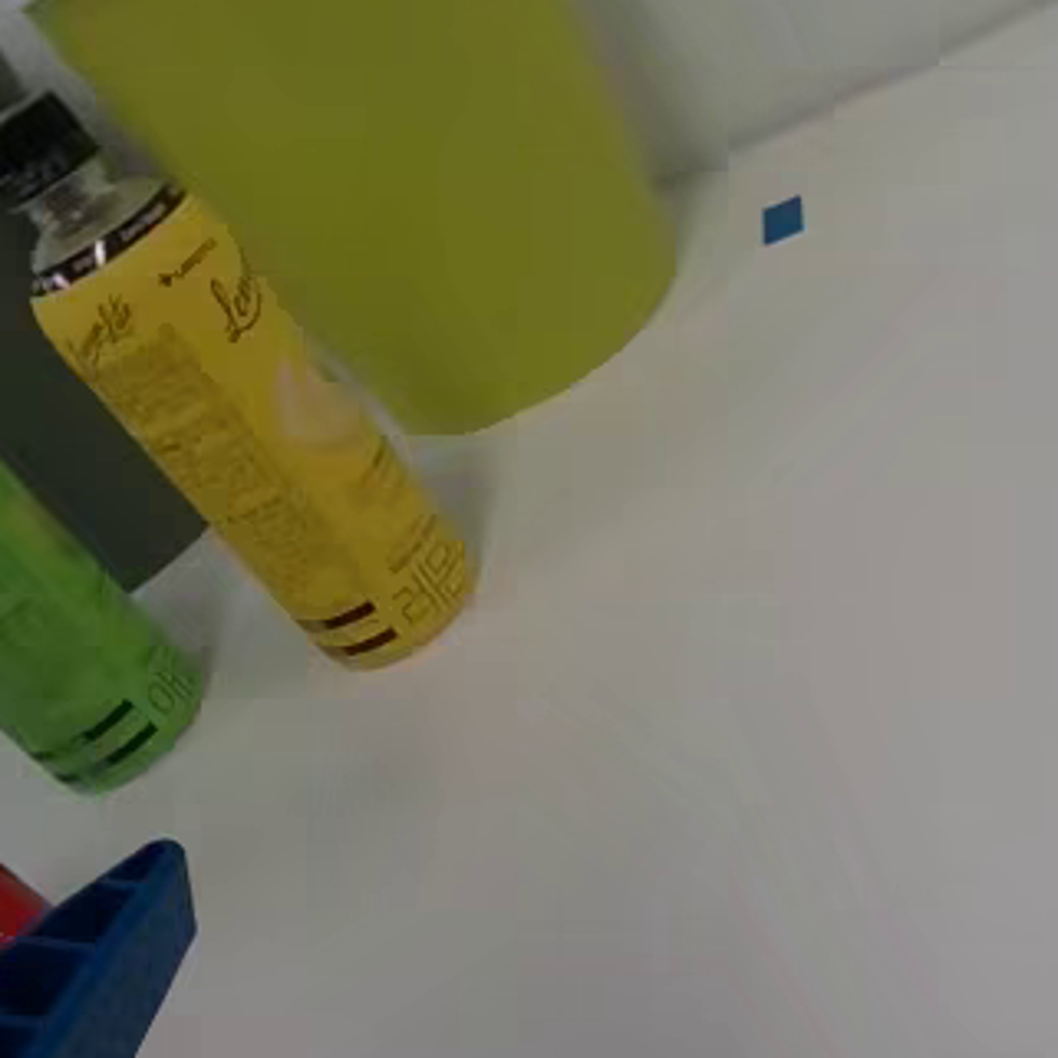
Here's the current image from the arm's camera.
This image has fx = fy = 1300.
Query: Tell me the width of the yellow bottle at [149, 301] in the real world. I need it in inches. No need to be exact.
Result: approximately 2 inches
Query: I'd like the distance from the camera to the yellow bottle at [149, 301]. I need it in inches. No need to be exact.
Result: approximately 15 inches
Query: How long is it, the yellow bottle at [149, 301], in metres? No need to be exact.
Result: approximately 0.21 metres
